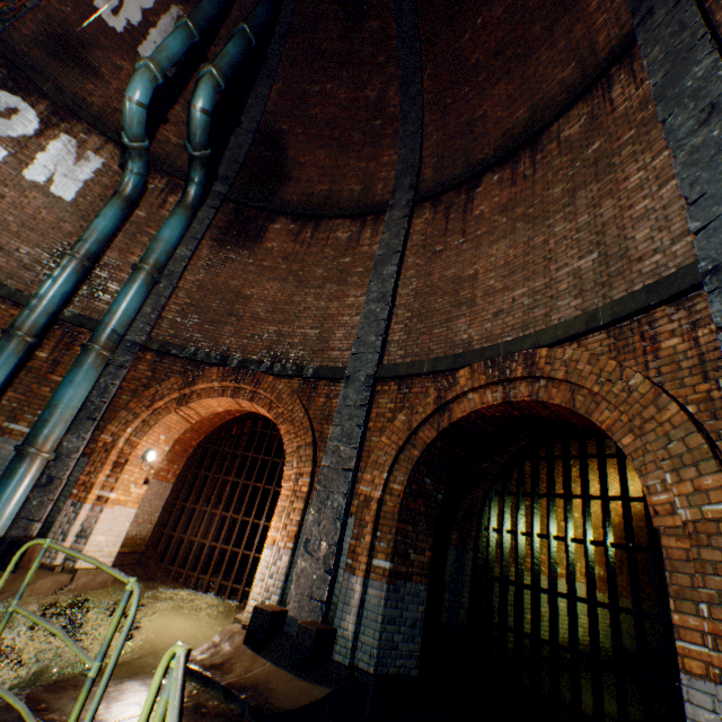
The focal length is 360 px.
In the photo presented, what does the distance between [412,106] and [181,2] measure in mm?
7225

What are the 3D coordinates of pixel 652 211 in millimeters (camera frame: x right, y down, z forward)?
(3512, -1800, 4348)

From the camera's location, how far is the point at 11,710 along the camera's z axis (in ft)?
9.76

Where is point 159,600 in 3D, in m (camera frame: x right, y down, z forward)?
(-4.23, 5.03, 7.58)

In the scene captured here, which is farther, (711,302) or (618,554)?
(618,554)

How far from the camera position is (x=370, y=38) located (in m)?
10.8

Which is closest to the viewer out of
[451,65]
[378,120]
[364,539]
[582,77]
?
[364,539]

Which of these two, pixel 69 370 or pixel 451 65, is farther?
pixel 451 65

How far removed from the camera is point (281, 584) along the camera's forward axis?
573 centimetres

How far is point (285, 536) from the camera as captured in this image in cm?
610

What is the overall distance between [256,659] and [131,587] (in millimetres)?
3117

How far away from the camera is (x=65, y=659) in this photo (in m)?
4.46

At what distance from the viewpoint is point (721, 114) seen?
12.1 feet

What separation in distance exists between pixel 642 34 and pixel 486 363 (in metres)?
5.38

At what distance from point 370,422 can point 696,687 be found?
4.75 meters

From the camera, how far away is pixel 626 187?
191 inches

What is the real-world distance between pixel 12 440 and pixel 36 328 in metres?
2.17

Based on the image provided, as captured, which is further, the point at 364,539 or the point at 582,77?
the point at 582,77

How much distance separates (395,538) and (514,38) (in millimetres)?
11144

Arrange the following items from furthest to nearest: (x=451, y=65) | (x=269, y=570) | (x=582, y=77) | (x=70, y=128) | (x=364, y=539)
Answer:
(x=451, y=65) > (x=70, y=128) > (x=582, y=77) > (x=269, y=570) > (x=364, y=539)

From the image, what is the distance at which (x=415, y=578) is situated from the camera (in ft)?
17.9

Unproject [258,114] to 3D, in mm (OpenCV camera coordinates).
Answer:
(-3142, -7586, 11109)

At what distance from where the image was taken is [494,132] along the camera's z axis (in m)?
8.44
